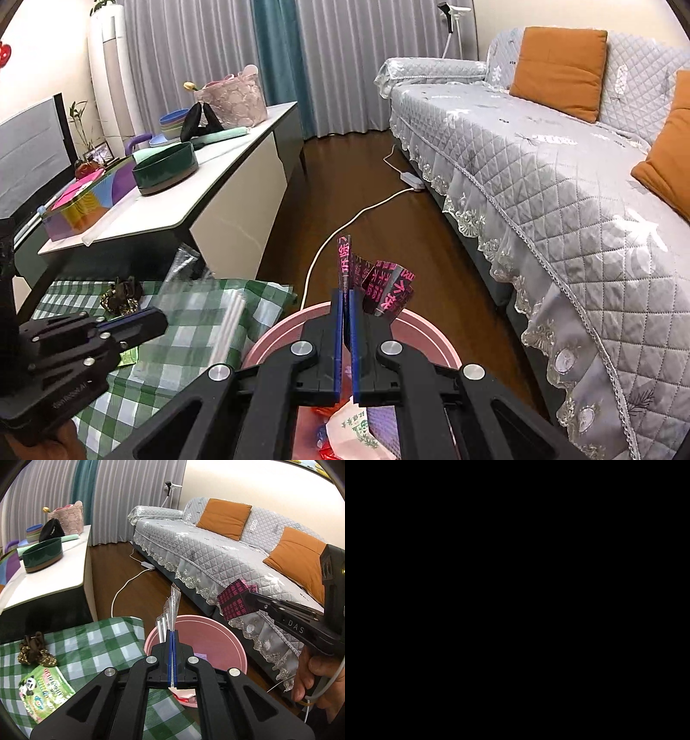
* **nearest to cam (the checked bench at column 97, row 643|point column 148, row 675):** Point column 148, row 675.
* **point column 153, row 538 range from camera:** 100 cm.
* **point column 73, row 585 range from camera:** 18 cm.
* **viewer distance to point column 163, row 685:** 7 cm.
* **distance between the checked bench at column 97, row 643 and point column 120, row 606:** 56 cm.
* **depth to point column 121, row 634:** 24 cm.
